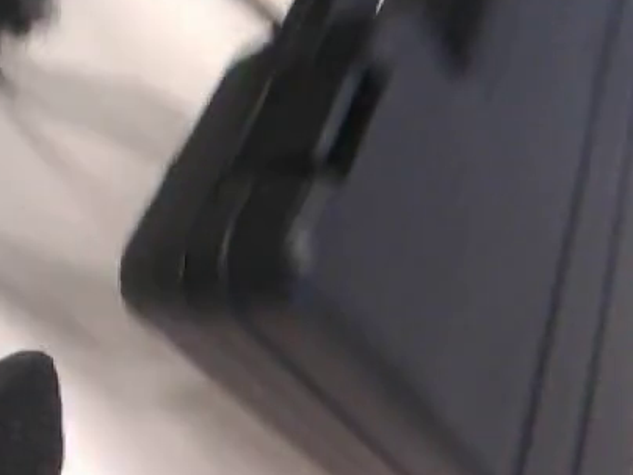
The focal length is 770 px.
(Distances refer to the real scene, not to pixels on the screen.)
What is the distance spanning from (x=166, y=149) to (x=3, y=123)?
67mm

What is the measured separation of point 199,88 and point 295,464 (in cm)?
18.0

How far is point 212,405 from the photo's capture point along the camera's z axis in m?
0.30

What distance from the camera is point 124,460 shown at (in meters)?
0.28

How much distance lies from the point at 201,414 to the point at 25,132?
143mm

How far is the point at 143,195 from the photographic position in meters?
0.34

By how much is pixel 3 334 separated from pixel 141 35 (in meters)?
0.16

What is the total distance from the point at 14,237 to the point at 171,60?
116 millimetres

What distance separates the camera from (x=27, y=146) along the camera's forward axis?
0.33 meters

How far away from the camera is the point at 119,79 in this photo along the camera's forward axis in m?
0.36

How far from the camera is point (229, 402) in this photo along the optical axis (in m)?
0.30

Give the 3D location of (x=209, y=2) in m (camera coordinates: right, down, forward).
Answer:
(-0.055, -0.120, 0.397)

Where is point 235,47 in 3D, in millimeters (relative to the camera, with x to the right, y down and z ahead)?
(-40, -95, 388)

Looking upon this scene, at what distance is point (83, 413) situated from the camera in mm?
287

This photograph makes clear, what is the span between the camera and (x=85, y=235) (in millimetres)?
320

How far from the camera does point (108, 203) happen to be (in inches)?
12.99

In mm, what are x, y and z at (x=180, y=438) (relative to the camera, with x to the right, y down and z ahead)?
(-50, 74, 291)
